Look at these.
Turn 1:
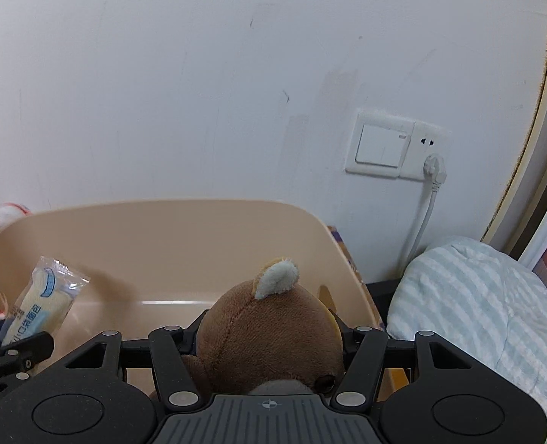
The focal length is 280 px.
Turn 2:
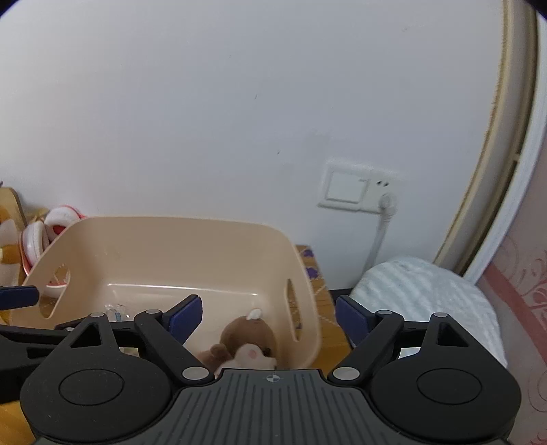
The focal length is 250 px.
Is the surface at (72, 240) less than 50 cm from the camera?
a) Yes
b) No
a)
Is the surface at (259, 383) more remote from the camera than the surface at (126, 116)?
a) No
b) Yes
a)
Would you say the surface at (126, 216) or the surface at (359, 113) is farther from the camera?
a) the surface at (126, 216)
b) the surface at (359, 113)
b)
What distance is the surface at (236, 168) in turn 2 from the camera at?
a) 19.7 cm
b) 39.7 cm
b)
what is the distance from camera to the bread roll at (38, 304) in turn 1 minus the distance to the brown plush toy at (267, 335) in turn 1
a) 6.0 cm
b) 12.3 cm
a)
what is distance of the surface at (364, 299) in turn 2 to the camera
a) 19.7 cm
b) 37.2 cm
b)
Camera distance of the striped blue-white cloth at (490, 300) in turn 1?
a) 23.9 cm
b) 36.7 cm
a)
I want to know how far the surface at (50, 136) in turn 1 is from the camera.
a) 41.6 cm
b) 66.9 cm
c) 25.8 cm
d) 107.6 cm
c)
